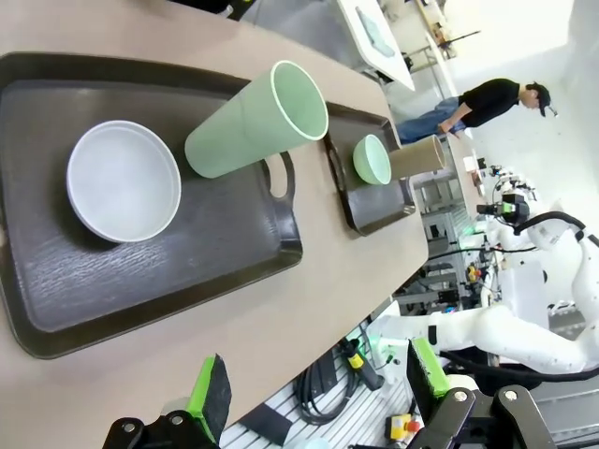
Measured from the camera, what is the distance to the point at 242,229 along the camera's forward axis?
485mm

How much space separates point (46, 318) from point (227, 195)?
0.977ft

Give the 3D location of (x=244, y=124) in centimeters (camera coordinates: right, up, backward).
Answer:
(-5.1, 10.9, -33.3)

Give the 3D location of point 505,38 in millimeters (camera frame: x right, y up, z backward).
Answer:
(2634, 2405, -3166)

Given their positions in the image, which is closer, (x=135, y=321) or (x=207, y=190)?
(x=135, y=321)

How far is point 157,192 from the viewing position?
33.7 centimetres

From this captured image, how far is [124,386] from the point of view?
0.958ft

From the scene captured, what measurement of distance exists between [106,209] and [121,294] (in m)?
0.09

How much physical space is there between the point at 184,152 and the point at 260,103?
147 mm

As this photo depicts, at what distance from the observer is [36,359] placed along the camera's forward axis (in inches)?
8.60

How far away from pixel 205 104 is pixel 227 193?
0.442 feet

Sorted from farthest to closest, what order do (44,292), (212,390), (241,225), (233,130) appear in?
(241,225) > (233,130) > (44,292) > (212,390)

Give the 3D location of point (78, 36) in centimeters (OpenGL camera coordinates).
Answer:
(-24.9, 22.5, -28.8)

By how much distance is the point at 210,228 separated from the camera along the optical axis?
432 mm

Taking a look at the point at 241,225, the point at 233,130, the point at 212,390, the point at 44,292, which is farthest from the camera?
the point at 241,225

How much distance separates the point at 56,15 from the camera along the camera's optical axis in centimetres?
26.1

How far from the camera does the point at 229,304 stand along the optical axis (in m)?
0.45

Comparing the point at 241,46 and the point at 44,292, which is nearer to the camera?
the point at 44,292

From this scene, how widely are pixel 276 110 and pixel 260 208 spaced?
24.0 cm

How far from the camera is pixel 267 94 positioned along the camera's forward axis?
0.30 meters

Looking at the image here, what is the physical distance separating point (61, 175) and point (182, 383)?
0.863ft

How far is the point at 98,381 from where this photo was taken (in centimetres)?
27.1
